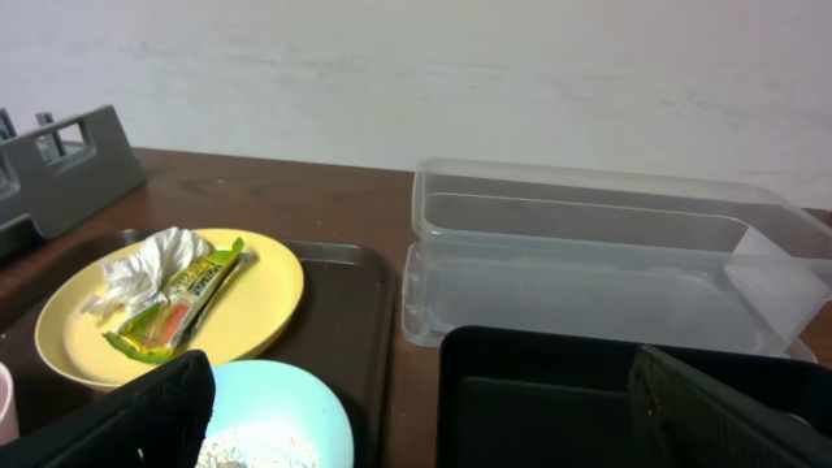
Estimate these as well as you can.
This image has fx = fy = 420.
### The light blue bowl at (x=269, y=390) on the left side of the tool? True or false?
true

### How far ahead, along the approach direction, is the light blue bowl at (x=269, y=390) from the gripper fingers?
Estimated 11.1 centimetres.

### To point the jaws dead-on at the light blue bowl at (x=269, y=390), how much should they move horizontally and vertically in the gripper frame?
Go 8.3 centimetres to the left and 11.3 centimetres down.

